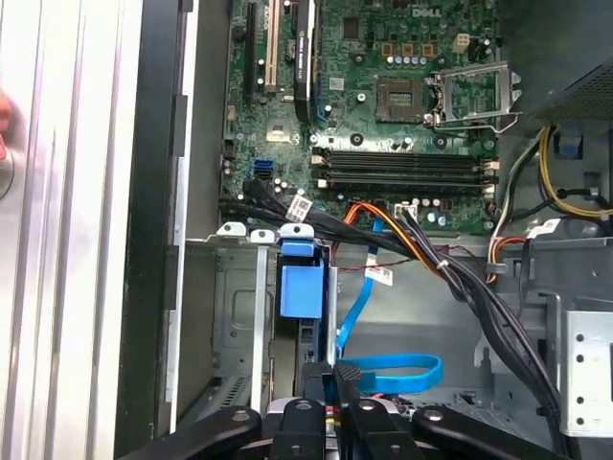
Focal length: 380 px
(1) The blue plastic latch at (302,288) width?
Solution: About 2cm
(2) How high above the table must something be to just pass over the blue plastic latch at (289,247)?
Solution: About 16cm
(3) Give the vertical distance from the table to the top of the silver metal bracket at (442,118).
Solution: About 4cm
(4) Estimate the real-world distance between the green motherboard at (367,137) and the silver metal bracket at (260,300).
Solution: About 20cm
